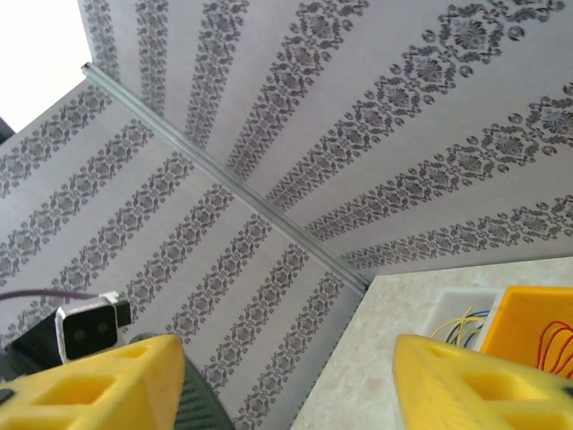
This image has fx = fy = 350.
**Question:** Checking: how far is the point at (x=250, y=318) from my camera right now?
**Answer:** 92.4 cm.

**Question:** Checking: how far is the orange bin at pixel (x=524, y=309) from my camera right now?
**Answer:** 43.3 cm.

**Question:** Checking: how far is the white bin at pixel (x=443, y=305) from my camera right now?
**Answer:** 54.4 cm.

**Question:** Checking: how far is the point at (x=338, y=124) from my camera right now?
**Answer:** 57.0 cm.

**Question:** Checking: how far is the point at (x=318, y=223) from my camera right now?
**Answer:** 91.1 cm.

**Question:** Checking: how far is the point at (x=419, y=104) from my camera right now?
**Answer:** 45.1 cm.

